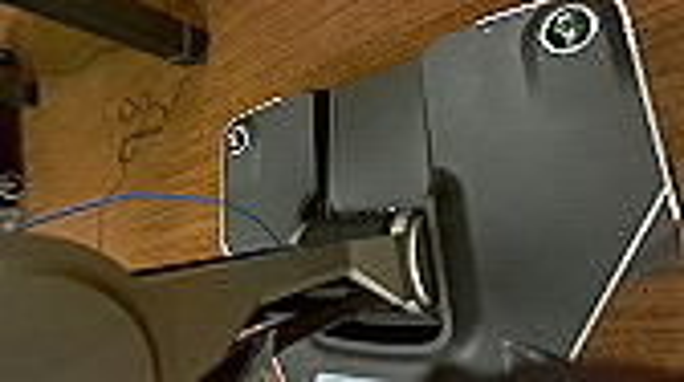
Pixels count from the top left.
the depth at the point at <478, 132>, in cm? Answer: Around 45.3cm
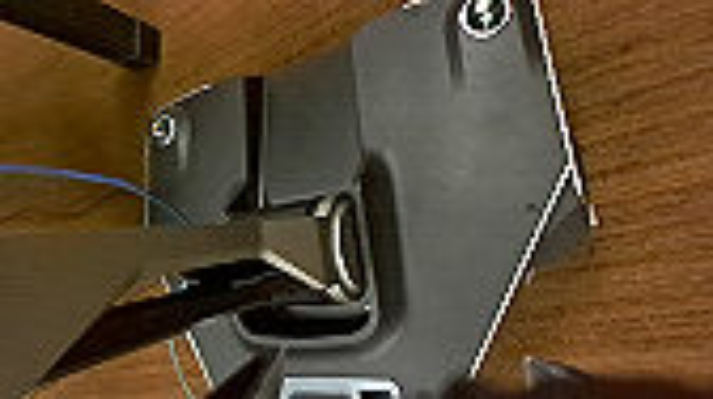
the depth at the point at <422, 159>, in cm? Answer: Around 45.1cm
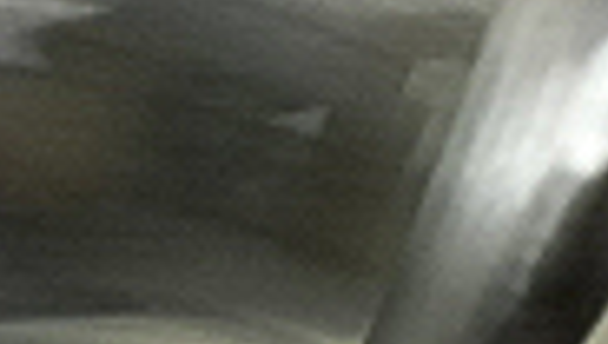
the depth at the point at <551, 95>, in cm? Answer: Around 6.9cm
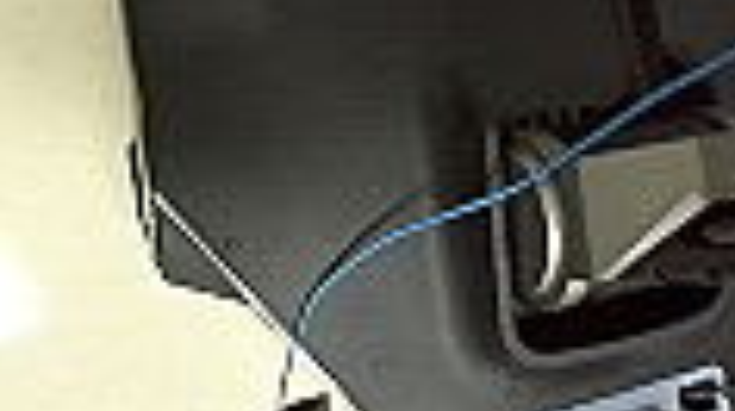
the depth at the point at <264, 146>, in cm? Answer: Around 38.2cm
